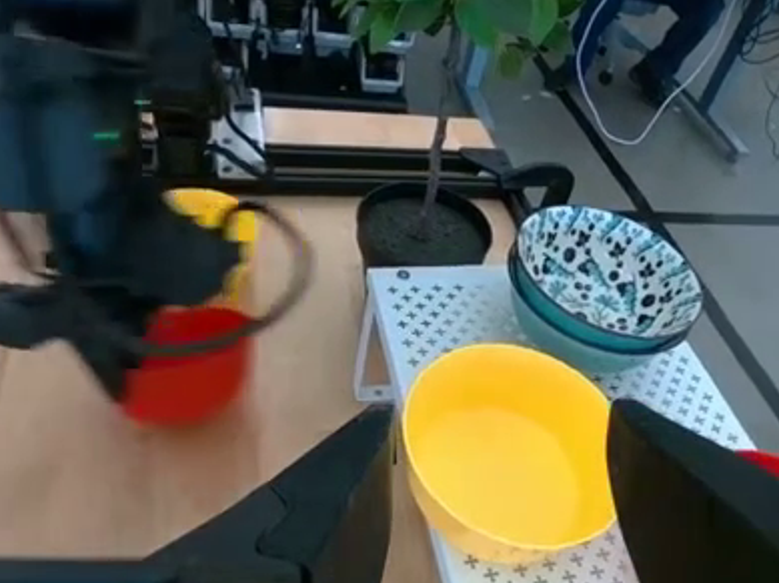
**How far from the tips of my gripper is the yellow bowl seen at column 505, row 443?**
0.265 metres.

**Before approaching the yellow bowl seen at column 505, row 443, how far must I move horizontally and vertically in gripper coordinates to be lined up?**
0.029 metres right, 0.140 metres down.

